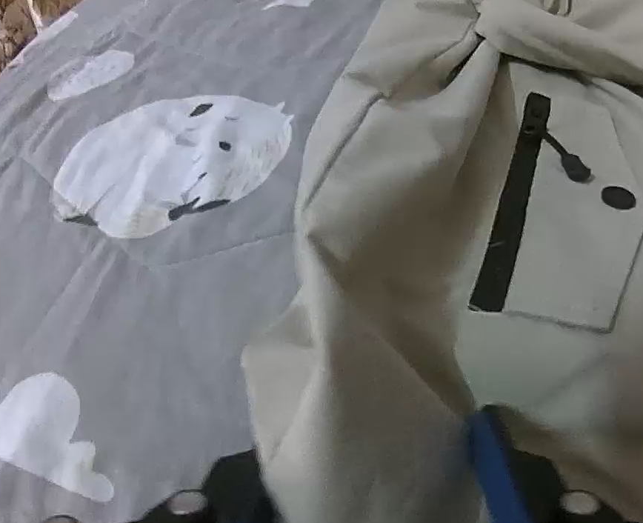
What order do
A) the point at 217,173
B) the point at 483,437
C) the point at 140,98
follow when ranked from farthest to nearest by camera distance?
the point at 140,98, the point at 217,173, the point at 483,437

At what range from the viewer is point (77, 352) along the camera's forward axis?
0.14 meters

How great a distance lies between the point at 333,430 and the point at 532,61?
0.752ft

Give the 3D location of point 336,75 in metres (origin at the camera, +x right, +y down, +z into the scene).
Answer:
(0.006, -0.099, 0.228)

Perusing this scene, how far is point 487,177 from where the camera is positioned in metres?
0.16

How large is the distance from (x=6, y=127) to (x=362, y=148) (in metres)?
0.25

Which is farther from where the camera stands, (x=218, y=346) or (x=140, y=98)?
(x=140, y=98)

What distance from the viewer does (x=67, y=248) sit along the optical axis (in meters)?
0.17

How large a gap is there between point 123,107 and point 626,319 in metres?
0.25

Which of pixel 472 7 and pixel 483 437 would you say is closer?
pixel 483 437

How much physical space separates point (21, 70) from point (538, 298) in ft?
1.26

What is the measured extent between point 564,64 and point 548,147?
0.239 ft

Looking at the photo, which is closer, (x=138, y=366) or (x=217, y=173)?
(x=138, y=366)

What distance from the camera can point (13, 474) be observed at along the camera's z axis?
0.388 feet

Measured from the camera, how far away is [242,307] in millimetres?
151

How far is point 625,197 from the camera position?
0.502 ft

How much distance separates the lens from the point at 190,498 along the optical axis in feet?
0.26

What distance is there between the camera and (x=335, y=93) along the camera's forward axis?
169 mm

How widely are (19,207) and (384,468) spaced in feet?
0.68

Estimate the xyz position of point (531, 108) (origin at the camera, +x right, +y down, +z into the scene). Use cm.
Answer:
(9.9, -7.6, 19.5)

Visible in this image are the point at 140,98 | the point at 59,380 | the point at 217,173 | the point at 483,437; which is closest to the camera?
the point at 483,437

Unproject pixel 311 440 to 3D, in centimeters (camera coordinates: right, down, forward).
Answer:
(-0.3, 3.5, 8.5)

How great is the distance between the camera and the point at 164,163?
0.20m
